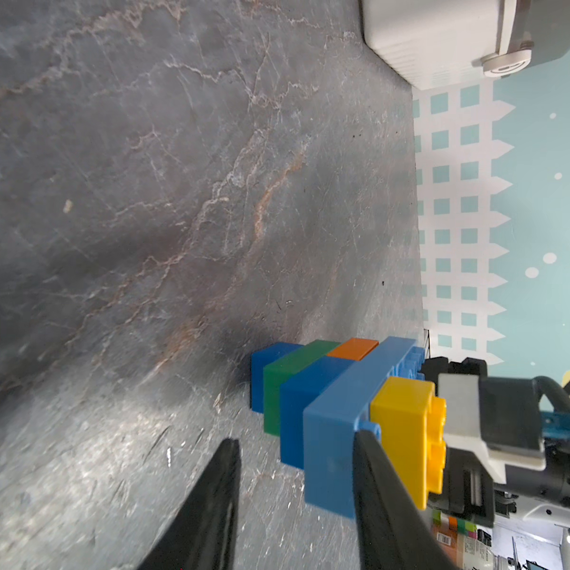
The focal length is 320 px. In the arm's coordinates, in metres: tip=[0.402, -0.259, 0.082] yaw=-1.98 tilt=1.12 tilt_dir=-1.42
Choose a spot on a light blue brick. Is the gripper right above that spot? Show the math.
Light blue brick: at (330, 445)
Where the gripper would land: (151, 414)
Offset right in the image ~ 0.008 m
Offset up in the image ~ 0.001 m
Image right, in the arm's axes = (cos(yaw), sin(yaw)) = (cos(-1.98), sin(-1.98)) = (-0.398, -0.917)
Image up, in the arm's axes = (-sin(yaw), cos(yaw)) = (0.917, -0.398)
Move = offset right * image right + offset up * image up = 0.008 * (-0.398, -0.917) + 0.001 * (0.917, -0.398) = (-0.002, -0.008) m
Target = tip + move = (0.402, -0.259) + (-0.002, -0.008) = (0.400, -0.267) m
Length of the move = sqrt((-0.002)**2 + (-0.008)**2) = 0.008 m
Lined up (within 0.02 m)? 0.008 < 0.02, so yes
